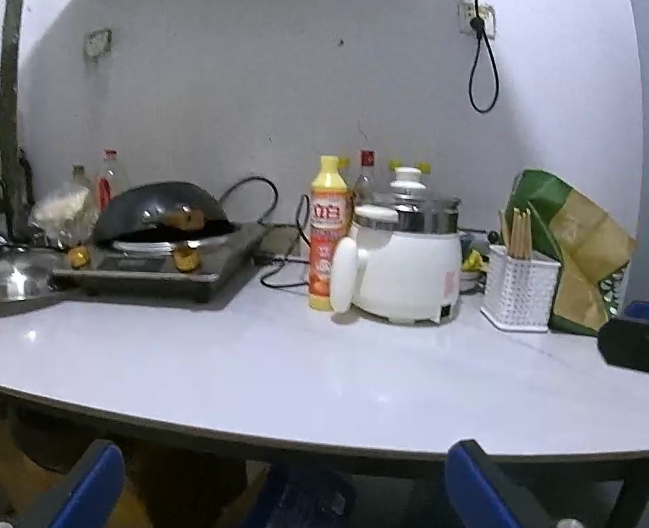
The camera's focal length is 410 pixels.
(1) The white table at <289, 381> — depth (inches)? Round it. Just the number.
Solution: 17
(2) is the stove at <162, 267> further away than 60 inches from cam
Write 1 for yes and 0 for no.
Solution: 0
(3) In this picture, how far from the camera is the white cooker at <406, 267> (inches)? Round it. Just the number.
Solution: 22
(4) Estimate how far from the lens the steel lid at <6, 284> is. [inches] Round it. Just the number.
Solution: 24
